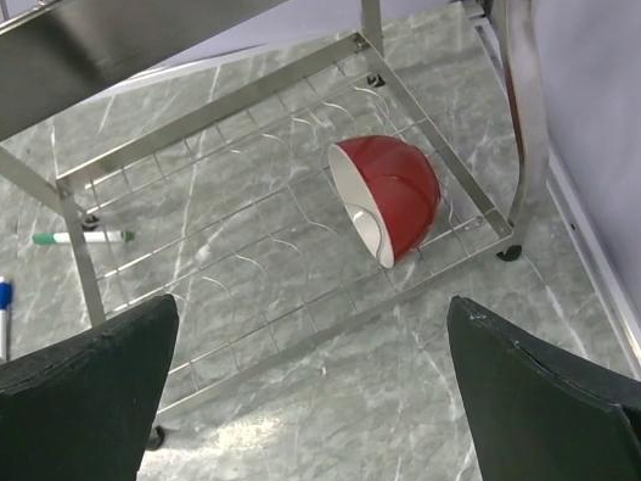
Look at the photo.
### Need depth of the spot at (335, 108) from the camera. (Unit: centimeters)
57.4 centimeters

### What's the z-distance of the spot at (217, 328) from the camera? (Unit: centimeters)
48.0 centimeters

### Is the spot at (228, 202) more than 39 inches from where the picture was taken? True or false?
false

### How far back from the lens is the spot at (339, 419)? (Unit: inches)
16.6 inches

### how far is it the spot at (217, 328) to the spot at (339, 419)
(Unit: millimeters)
152 millimeters

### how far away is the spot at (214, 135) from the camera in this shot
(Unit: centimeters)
58.5 centimeters

